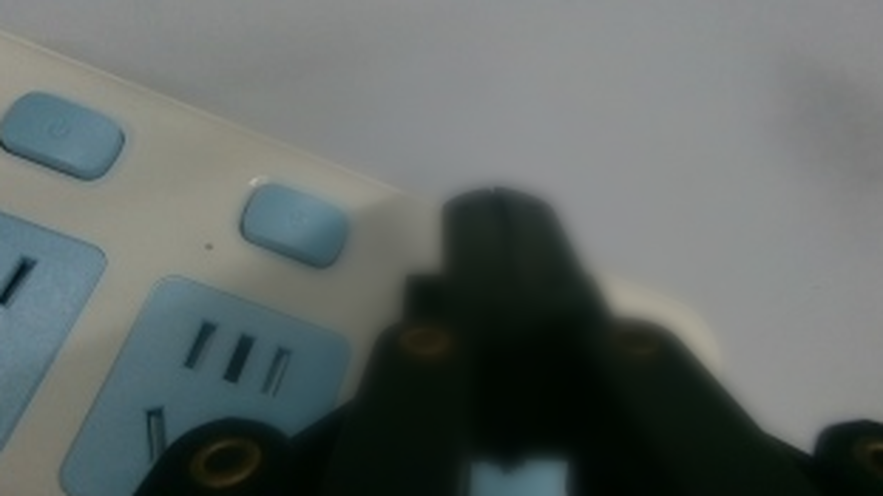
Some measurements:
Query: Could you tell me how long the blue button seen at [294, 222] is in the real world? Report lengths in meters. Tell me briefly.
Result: I make the blue button seen at [294, 222] about 0.019 metres.
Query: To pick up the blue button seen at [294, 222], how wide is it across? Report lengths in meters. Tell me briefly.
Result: About 0.011 metres.
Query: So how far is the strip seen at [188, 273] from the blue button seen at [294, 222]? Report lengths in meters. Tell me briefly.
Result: Looks like 0.020 metres.
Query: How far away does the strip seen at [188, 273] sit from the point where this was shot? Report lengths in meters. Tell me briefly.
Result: That's 0.103 metres.
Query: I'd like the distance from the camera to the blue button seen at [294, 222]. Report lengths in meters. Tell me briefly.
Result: Its depth is about 0.111 metres.
